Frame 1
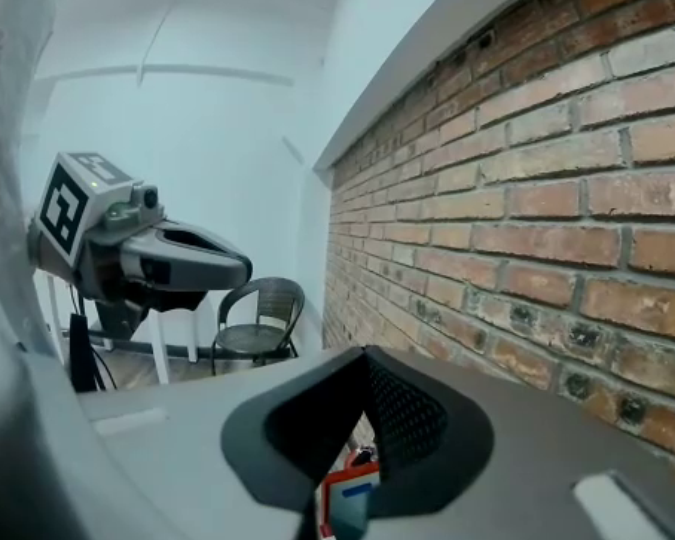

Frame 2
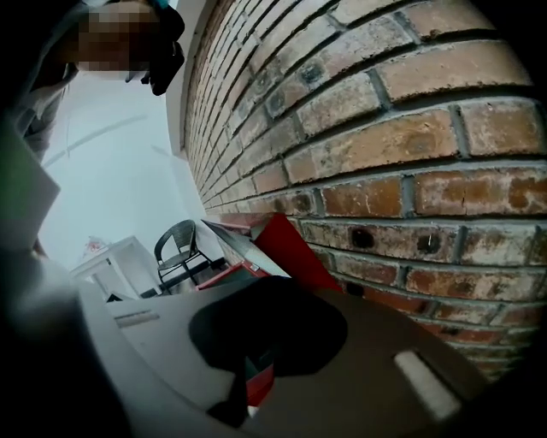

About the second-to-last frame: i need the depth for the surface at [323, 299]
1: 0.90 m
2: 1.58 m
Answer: 2
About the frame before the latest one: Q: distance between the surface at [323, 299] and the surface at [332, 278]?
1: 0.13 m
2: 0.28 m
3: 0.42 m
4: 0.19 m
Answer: 2
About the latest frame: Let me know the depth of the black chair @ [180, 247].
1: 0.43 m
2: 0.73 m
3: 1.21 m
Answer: 3
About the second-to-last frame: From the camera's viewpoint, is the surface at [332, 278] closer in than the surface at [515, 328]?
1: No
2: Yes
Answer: 1
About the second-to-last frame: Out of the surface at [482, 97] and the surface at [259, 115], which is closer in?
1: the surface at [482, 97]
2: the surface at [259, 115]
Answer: 1
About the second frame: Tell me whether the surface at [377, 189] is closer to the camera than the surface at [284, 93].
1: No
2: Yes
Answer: 2
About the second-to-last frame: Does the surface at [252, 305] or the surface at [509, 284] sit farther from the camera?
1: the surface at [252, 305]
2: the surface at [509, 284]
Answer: 1
